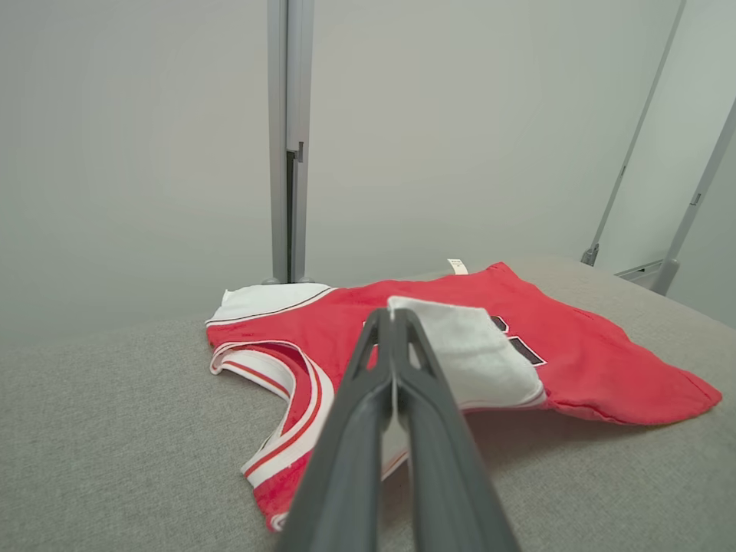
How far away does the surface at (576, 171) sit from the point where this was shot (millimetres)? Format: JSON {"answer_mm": 1007}
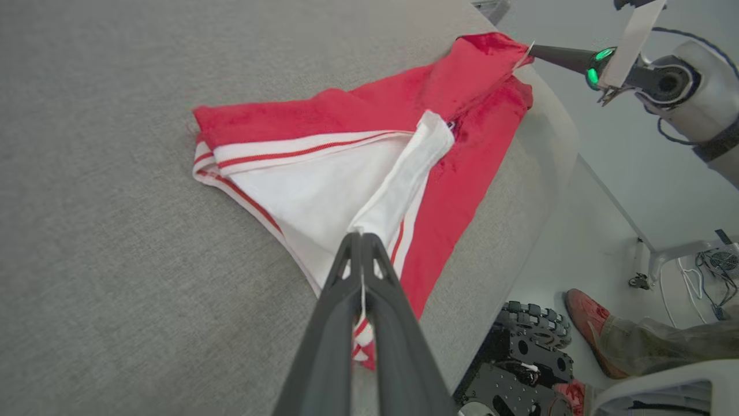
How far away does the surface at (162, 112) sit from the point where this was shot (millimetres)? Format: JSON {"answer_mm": 186}
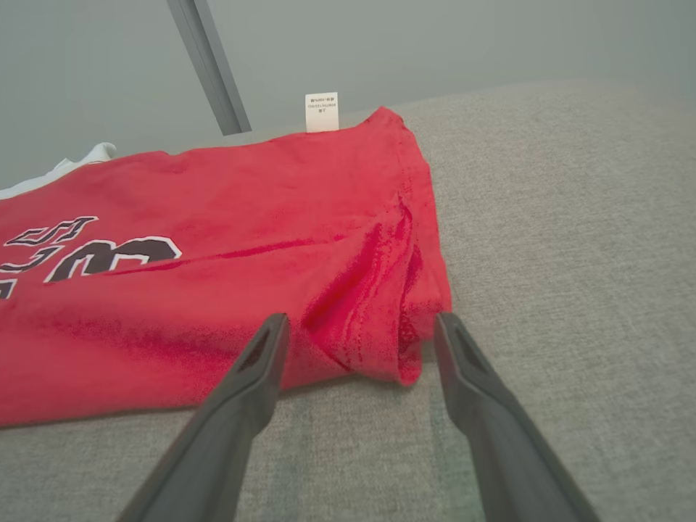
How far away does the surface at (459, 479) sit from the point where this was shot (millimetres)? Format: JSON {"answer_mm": 99}
